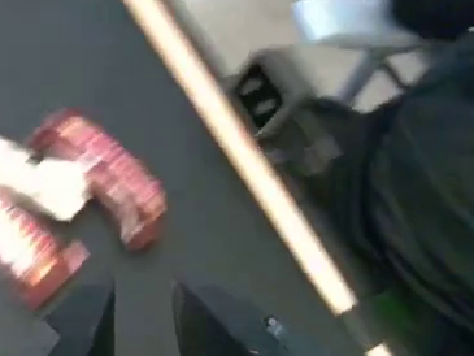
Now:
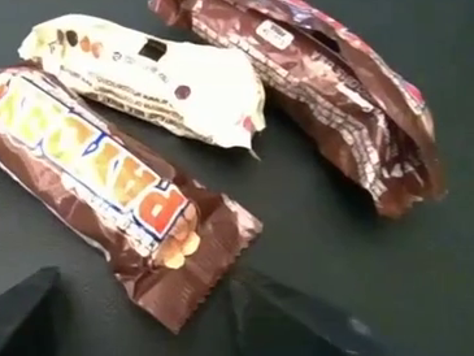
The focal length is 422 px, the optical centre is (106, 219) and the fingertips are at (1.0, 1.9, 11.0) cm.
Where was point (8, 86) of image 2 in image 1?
out of view
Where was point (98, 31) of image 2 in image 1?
[3, 153]
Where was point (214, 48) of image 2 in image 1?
[64, 161]
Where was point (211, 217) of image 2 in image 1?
[64, 249]
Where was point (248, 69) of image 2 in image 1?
[77, 177]
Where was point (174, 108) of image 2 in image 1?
[40, 196]
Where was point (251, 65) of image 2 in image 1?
[78, 175]
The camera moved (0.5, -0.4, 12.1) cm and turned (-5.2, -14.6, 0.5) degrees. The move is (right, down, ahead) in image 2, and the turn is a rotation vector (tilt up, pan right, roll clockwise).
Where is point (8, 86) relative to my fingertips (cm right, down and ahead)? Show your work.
Same point in image 1: out of view, so can't triangulate
Estimated depth: about 11.4 cm
Right of the camera = (x - centre x) * depth / focal length = (8 - 106) * 11.4 / 422 = -2.6 cm
Down from the camera = (y - centre y) * depth / focal length = (86 - 219) * 11.4 / 422 = -3.6 cm
From the fingertips = (right, down, depth) - fingertips = (-2.6, -3.6, 11.4) - (1.0, 1.9, 11.0) = (-3.6, -5.5, 0.4) cm
If I closed now, would that point be between the fingertips? no
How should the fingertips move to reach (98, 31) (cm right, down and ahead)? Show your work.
Same point in image 1: (3, 153)
Lens distortion: small
Corrected for the turn = (3, 153) rotated by (5.2, 14.6, -0.5) degrees = (111, 116)
Disparity in y = 116 - 31 = 85 px
Pixels from centre = 116 - 219 = -103 px
Depth = (focal length * move down - pixels from centre * move ahead) / disparity = (422 * (-0.4) - (-103) * 12.1) / 85 = (-168.8 - (-1246.3)) / 85 = 1077.5 / 85 = 12.7 cm
Right of the camera = (x - centre x) * depth / focal length = (98 - 106) * 12.7 / 422 = -0.2 cm
Down from the camera = (y - centre y) * depth / focal length = (31 - 219) * 12.7 / 422 = -5.7 cm
From the fingertips = (right, down, depth) - fingertips = (-0.2, -5.7, 12.7) - (1.0, 1.9, 11.0) = (-1.2, -7.6, 1.7) cm
If I closed now, would that point be between the fingertips? no
